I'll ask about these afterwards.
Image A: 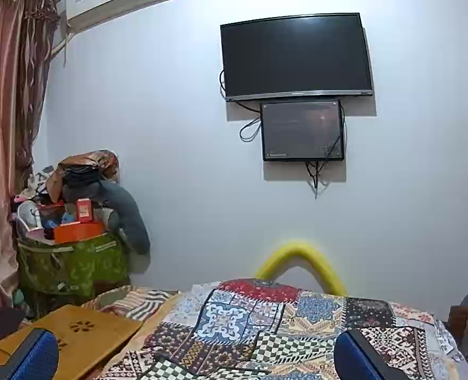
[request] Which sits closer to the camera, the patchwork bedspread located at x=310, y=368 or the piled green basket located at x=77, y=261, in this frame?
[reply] the patchwork bedspread
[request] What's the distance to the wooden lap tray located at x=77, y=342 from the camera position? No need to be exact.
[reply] about 0.8m
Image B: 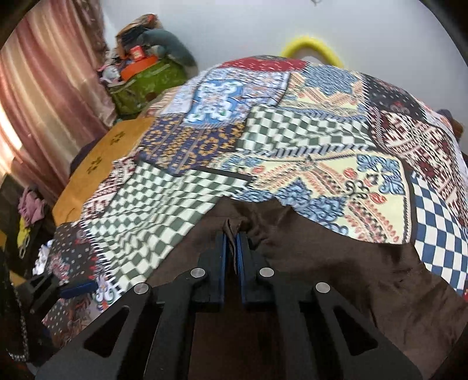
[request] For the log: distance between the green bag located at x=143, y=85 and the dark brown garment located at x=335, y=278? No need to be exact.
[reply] about 1.4m
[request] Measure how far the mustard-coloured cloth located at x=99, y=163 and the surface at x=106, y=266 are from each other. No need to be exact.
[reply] about 0.5m
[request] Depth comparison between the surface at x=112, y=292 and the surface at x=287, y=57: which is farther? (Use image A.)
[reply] the surface at x=287, y=57
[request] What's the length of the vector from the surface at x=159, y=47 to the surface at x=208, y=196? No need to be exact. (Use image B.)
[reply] about 1.4m
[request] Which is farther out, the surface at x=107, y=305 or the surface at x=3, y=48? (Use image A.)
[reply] the surface at x=3, y=48
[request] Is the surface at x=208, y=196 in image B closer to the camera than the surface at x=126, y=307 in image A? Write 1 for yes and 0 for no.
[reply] 1
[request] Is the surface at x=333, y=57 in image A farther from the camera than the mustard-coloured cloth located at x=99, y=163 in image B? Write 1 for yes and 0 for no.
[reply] 1
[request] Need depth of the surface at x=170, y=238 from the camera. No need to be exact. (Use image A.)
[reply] about 1.9m
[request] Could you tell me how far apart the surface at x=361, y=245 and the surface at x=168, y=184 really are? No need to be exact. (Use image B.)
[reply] about 0.3m
